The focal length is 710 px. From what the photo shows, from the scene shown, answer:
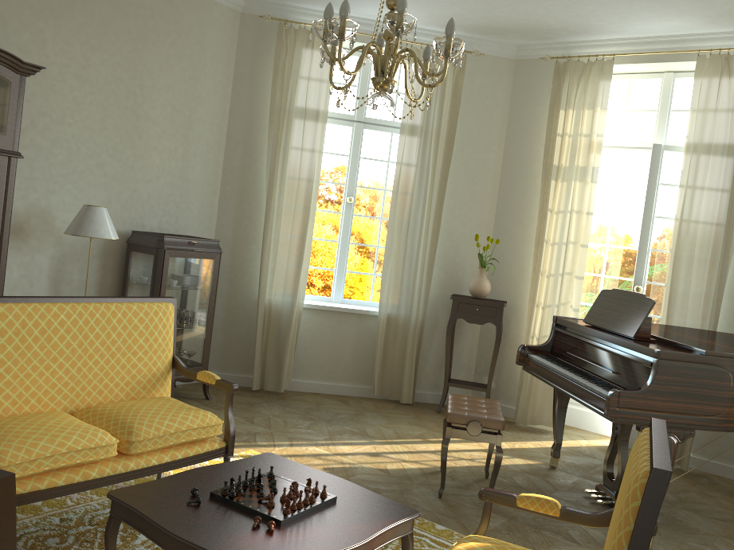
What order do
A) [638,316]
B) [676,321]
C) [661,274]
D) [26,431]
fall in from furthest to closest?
[661,274], [676,321], [638,316], [26,431]

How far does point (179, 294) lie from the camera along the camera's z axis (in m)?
5.76

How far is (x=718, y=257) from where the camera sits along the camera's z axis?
18.5 feet

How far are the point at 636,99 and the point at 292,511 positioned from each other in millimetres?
5371

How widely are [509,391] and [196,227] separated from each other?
3.36m

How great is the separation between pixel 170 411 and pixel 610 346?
9.01 ft

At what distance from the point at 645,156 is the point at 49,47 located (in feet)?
16.7

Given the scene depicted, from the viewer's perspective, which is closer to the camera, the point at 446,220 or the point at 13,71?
the point at 13,71

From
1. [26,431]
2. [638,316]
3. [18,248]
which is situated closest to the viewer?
[26,431]

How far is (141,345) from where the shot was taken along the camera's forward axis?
12.8ft

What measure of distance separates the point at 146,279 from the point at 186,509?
3.31 metres

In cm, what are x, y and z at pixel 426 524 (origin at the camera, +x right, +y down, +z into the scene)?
(34, 141, 400)

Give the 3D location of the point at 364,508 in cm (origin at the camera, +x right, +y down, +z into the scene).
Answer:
(-1, 94, 287)

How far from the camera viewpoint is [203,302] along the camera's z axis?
5973mm

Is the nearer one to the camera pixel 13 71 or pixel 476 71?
pixel 13 71

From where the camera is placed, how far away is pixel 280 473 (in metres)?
3.16

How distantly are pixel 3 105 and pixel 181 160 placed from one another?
6.09 ft

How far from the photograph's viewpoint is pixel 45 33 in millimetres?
5169

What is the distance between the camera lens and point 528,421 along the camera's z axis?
6.55m

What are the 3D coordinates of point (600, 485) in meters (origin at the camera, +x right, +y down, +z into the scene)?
(1.61, 1.45, 4.85)

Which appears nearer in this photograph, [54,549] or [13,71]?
[54,549]

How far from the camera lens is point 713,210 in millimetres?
5672

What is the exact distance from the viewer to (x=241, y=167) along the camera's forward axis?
6658 millimetres
